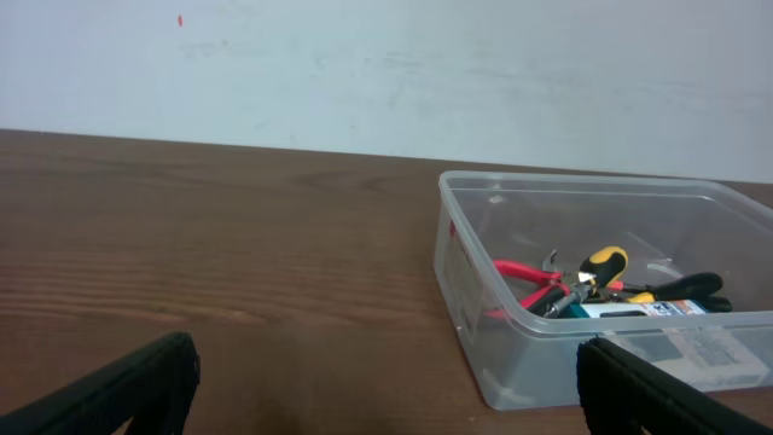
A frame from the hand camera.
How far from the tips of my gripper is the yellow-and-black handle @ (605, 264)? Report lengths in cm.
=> 32.7 cm.
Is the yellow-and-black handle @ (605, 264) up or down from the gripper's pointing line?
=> Down.
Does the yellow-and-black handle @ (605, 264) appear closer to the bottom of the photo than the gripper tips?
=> No.
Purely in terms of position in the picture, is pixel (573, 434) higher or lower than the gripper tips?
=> Lower.
